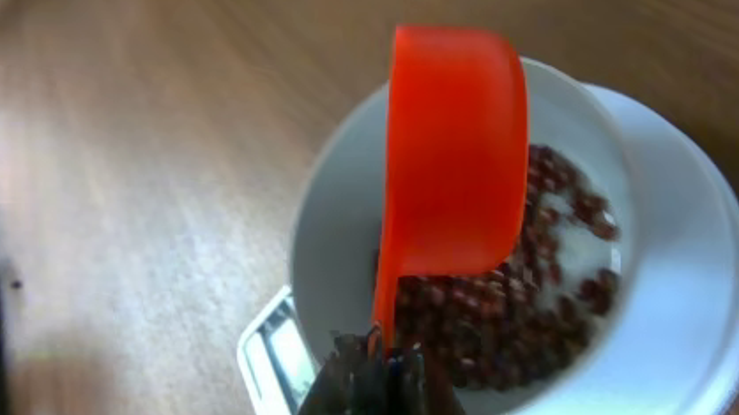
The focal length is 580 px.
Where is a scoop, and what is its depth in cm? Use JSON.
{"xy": [457, 154], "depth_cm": 10.3}
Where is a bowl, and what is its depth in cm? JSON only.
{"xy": [335, 246], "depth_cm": 21.7}
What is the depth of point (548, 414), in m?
0.183
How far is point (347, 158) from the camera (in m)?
0.221
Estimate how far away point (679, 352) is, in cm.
17.2
